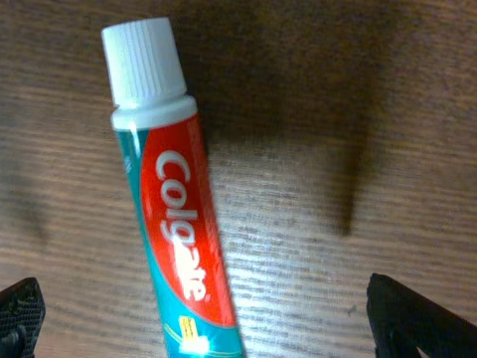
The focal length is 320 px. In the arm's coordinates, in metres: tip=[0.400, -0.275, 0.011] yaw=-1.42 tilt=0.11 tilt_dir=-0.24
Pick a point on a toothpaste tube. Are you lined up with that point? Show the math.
Toothpaste tube: at (154, 117)
Going straight down, the gripper lands at: (196, 295)
Gap right in the image ~ -0.010 m
Gap up in the image ~ 0.052 m
Image right, in the arm's axes = (cos(yaw), sin(yaw)) = (cos(-1.42), sin(-1.42)) = (0.150, -0.989)
Image up, in the arm's axes = (-sin(yaw), cos(yaw)) = (0.989, 0.150)
Move = gap right * image right + gap up * image up = -0.010 * (0.150, -0.989) + 0.052 * (0.989, 0.150) = (0.050, 0.018) m
New position = tip + move = (0.400, -0.275) + (0.050, 0.018) = (0.450, -0.257) m
Length of the move = sqrt(0.050**2 + 0.018**2) = 0.053 m
Lined up (within 0.02 m)? 0.053 >= 0.02, so no
